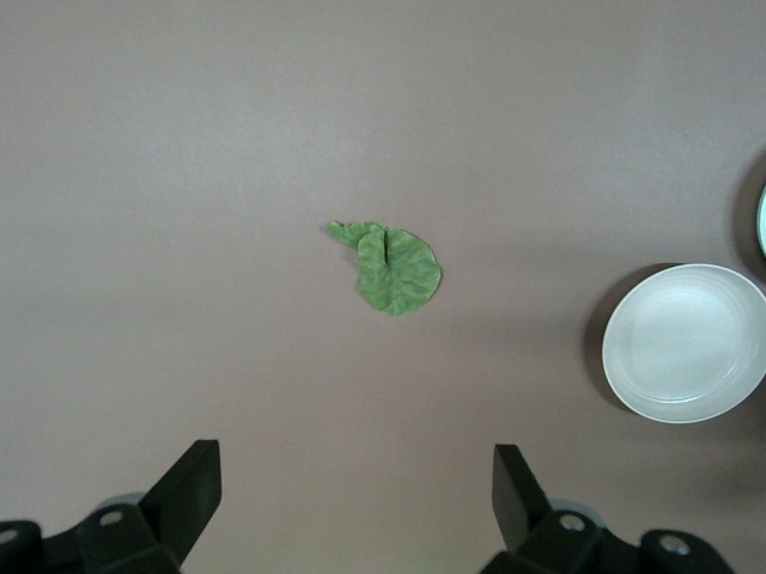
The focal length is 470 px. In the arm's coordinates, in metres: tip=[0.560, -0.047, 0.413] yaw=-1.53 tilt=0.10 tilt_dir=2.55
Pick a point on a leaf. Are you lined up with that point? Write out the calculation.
Leaf: at (400, 272)
Spot straight below the gripper: (397, 287)
Gap right in the picture ≈ 0.003 m
Gap up in the picture ≈ 0.019 m
Picture right, in the arm's axes = (cos(yaw), sin(yaw)) = (cos(-1.53), sin(-1.53)) = (0.041, -0.999)
Picture up, in the arm's axes = (-sin(yaw), cos(yaw)) = (0.999, 0.041)
Move = gap right × picture right + gap up × picture up = 0.003 × (0.041, -0.999) + 0.019 × (0.999, 0.041) = (0.019, -0.002) m
Target = tip + move = (0.560, -0.047) + (0.019, -0.002) = (0.579, -0.049) m
Distance to move = √(0.019² + (-0.002)²) = 0.019 m
Lined up (within 0.02 m)? 0.019 < 0.02, so yes
